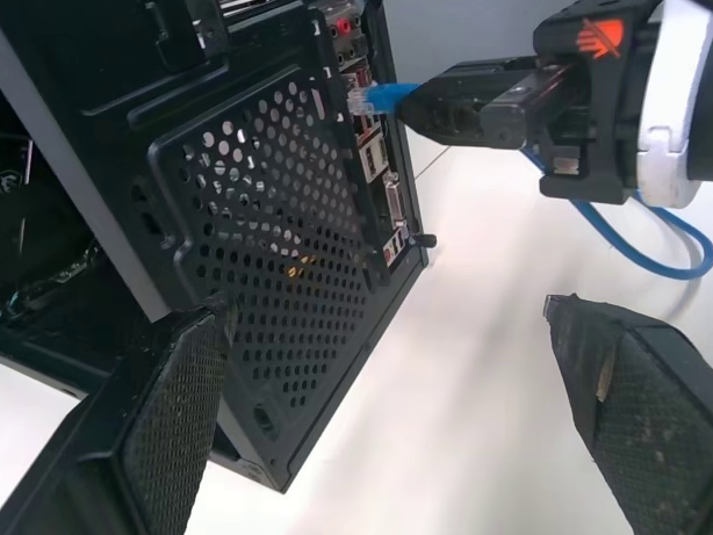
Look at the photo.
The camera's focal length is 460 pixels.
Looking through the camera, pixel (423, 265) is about 32.1 centimetres away.
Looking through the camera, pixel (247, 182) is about 17.3 centimetres away.
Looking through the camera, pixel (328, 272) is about 22.3 centimetres away.
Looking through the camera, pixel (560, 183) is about 15.8 centimetres away.
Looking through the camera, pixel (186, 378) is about 7.5 centimetres away.
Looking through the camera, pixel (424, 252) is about 32.1 centimetres away.
